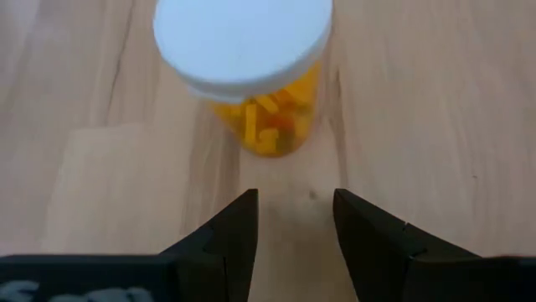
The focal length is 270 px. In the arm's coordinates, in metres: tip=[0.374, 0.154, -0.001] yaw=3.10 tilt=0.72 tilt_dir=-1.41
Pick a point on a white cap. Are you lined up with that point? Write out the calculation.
White cap: pixel (240, 46)
Where the gripper would land if it went straight down: (297, 202)
Error right in the image ~ -0.008 m
Error up in the image ~ 0.027 m
Image right, in the arm's axes = (cos(yaw), sin(yaw)) = (cos(3.10), sin(3.10)) = (-0.999, 0.042)
Image up, in the arm's axes = (-sin(yaw), cos(yaw)) = (-0.042, -0.999)
Move = error right * image right + error up * image up = -0.008 * (-0.999, 0.042) + 0.027 * (-0.042, -0.999) = (0.007, -0.027) m
New position = tip + move = (0.374, 0.154) + (0.007, -0.027) = (0.381, 0.127) m
Length of the move = sqrt(0.007**2 + (-0.027)**2) = 0.028 m
Lined up (within 0.02 m)? 0.028 >= 0.02, so no
